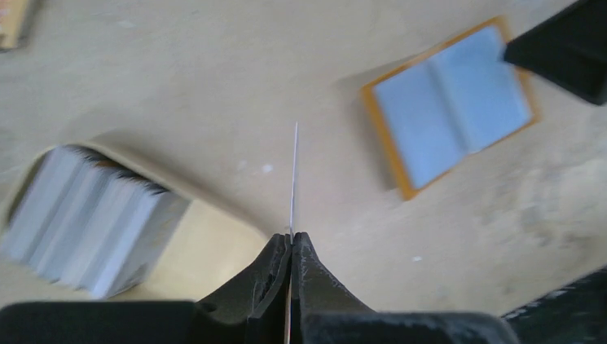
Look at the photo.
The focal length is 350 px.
Prompt: Identify whichever of the spot at (420,113) and the spot at (525,251) lies farther from the camera.
Response: spot at (525,251)

Prompt: Depth to the spot at (582,105), please. I need it in cm.
Response: 33.1

Prompt: Tell me the distance from the viewpoint to the spot at (349,302). I need it in cm.
Response: 7.5

Prompt: Distance of the spot at (113,8) from the lens (cm)?
Response: 27.2

Prompt: The spot at (420,113) and the spot at (435,142): distance (cm)?
Response: 2.8

Prompt: How much is the distance from the spot at (525,251) to the spot at (59,203) (cm)?
Response: 40.2

Prompt: Straight-line distance, the spot at (582,105) to the spot at (113,8) (cm)?
Response: 42.4

